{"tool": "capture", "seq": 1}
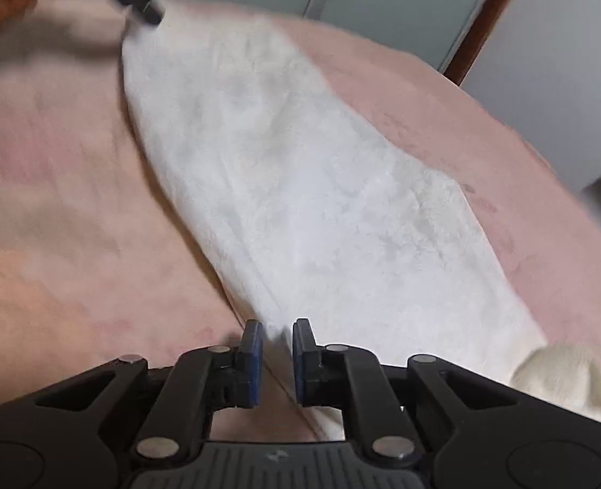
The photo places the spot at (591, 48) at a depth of 110 cm.
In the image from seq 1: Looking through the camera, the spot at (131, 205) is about 23 cm away.
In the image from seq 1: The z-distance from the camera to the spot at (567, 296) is 40 cm.
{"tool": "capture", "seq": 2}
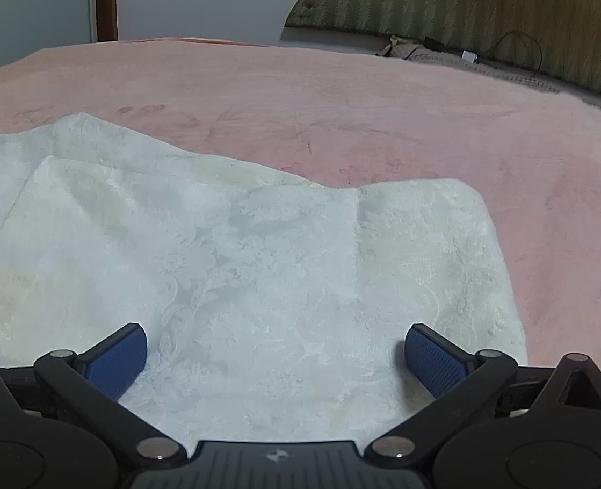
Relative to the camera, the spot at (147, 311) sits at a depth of 13 cm.
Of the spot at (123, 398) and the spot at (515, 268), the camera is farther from the spot at (515, 268).
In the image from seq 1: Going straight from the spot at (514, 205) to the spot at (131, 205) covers 49 cm.
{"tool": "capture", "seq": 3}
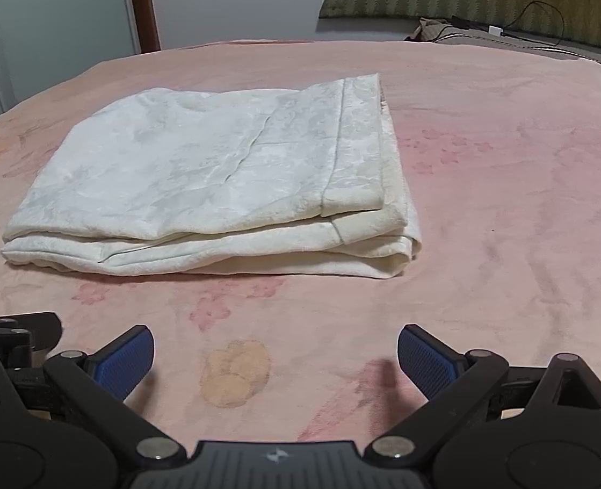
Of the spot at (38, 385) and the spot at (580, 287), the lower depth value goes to the spot at (38, 385).
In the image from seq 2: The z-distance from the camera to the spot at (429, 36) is 126 cm.
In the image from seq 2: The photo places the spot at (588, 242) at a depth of 22 cm.
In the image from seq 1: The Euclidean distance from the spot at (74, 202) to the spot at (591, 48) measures 172 cm.
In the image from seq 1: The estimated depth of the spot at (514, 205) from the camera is 50 cm.
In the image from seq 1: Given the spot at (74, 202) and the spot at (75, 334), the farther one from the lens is the spot at (74, 202).
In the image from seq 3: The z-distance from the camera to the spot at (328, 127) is 30 cm.
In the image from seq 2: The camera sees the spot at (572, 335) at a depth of 16 cm.
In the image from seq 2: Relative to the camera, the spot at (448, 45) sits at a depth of 125 cm.
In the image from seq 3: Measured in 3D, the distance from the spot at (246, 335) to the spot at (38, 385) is 12 cm.
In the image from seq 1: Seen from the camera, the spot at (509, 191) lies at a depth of 53 cm.
